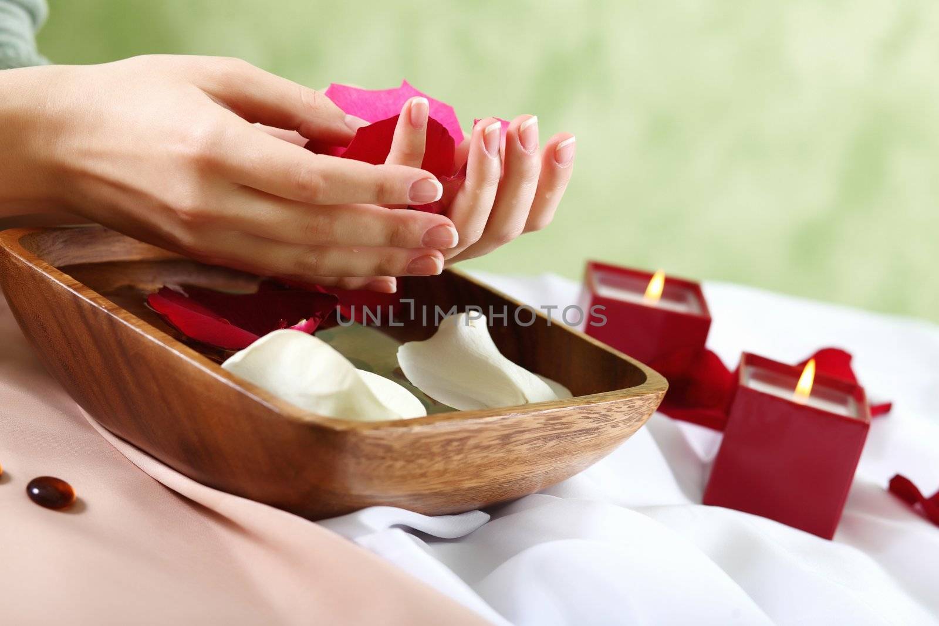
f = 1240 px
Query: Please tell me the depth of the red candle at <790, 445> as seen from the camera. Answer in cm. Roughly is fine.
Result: 50 cm.
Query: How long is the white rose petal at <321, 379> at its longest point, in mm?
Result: 60 mm.
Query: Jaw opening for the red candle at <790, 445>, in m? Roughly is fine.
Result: 0.06 m.
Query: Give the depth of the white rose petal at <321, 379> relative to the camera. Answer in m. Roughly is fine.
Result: 0.38 m.
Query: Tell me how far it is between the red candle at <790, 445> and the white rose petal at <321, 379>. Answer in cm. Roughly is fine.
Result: 21 cm.
